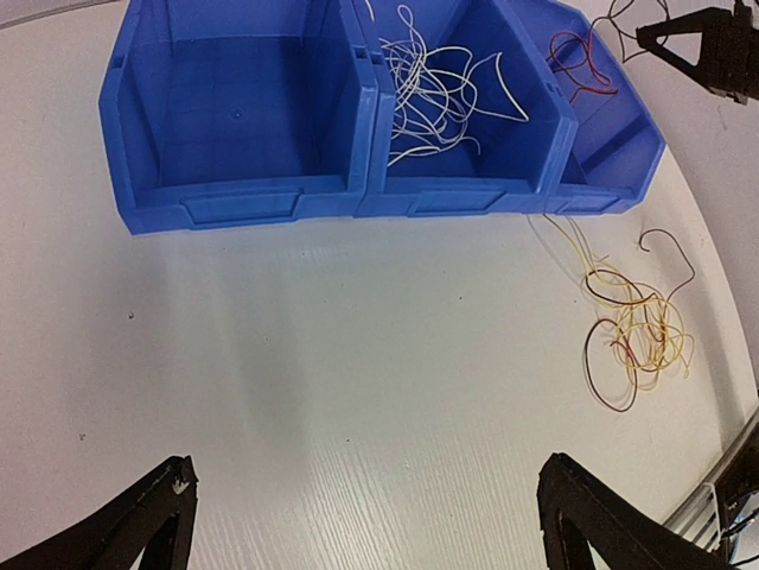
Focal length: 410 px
[INFO] wrist frame vert delta from the gripper's centerline to the end blue plastic bin seen at [520, 165]: up: 41 mm
[INFO] the end blue plastic bin seen at [520, 165] lateral offset from jaws: right: 123 mm
[INFO] the end blue plastic bin seen at [520, 165] forward offset from fingertips along the tool axis: 253 mm
